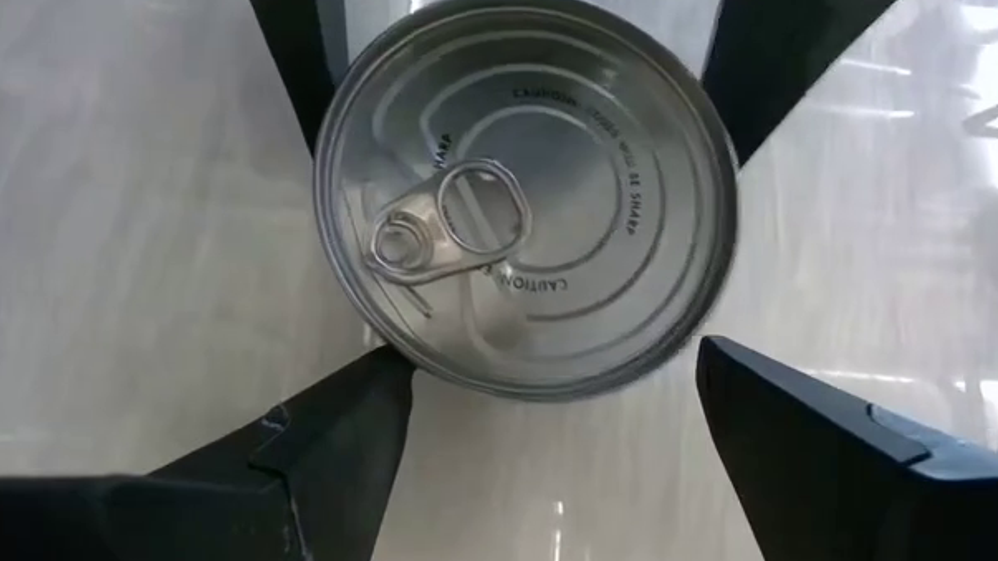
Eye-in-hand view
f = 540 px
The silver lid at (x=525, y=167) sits 4.1 cm from the gripper's fingertips.
